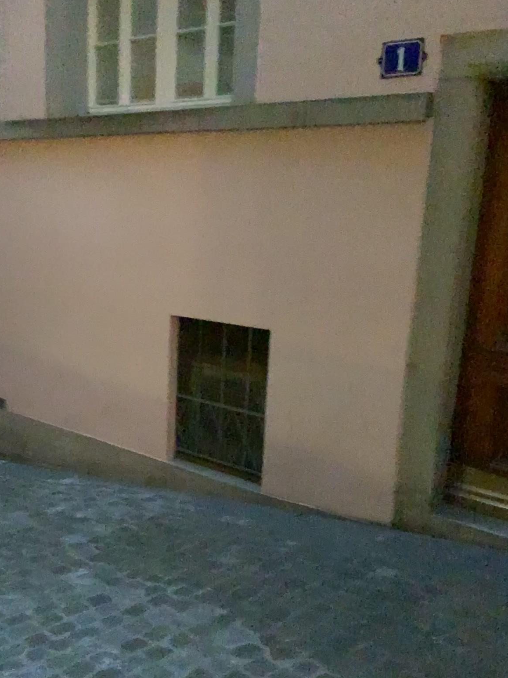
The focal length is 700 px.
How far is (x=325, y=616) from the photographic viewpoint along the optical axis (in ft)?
8.71

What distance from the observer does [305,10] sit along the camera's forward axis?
11.6 feet

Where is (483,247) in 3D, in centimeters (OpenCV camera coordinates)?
(109, -43, 339)

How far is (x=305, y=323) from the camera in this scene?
372 centimetres

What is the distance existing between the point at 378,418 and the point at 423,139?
1.35 m

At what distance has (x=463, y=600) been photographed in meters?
2.74

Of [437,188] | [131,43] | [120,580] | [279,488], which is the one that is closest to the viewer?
[120,580]

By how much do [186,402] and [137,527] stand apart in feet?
3.15

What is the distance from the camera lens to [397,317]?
344 cm

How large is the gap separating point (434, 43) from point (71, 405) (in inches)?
127

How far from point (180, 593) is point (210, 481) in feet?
4.69

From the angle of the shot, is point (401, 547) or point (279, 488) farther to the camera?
point (279, 488)

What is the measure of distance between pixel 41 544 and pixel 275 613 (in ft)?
4.65

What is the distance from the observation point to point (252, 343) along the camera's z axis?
3982 millimetres

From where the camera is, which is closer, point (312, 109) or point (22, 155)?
point (312, 109)

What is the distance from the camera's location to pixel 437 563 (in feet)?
10.1

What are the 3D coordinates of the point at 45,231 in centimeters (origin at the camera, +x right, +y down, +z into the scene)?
(-146, -75, 488)

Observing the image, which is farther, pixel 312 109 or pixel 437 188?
pixel 312 109

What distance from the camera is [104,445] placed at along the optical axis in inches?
186

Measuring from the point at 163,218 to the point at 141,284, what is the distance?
0.44 meters

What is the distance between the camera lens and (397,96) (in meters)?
3.30

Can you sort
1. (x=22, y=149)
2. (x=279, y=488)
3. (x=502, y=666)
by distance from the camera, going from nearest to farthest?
(x=502, y=666), (x=279, y=488), (x=22, y=149)

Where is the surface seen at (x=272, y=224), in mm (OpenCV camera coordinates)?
(99, -609, 3781)
